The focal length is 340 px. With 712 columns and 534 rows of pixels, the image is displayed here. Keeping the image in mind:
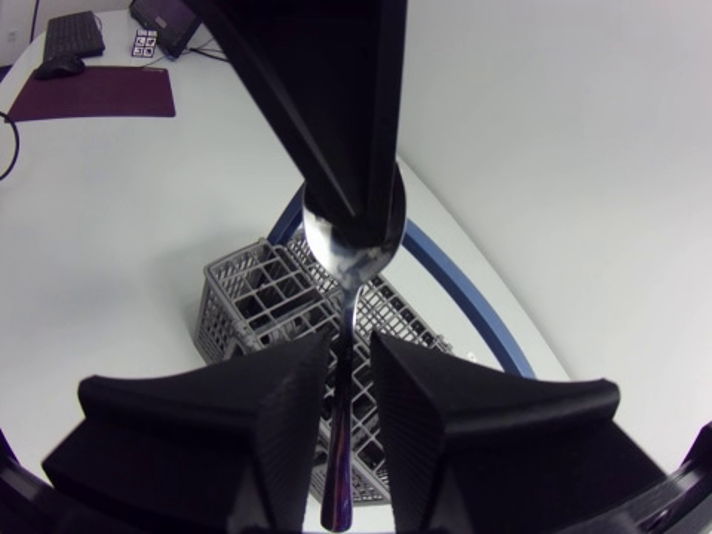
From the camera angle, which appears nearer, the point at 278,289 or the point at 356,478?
the point at 356,478

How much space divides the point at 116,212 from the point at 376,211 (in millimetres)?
367

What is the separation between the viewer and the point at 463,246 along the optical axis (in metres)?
0.71

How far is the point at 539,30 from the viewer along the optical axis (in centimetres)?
52.2

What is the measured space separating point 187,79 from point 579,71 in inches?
33.89

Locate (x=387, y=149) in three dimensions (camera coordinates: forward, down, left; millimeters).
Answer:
(121, -44, -12)

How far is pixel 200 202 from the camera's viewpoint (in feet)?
1.38

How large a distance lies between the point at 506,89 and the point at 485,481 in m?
0.79

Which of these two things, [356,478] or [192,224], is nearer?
[356,478]

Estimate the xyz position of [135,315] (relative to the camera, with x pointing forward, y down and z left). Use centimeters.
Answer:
(28.3, 5.1, 21.9)

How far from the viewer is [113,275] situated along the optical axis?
0.958 ft

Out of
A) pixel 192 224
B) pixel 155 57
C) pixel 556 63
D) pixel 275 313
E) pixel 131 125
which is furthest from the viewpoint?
pixel 155 57

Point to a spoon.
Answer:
[355,254]

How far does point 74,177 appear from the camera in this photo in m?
0.32

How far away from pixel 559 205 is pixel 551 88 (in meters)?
0.25

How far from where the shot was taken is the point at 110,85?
1.546 feet

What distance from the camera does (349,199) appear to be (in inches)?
5.21

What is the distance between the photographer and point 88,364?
0.741ft
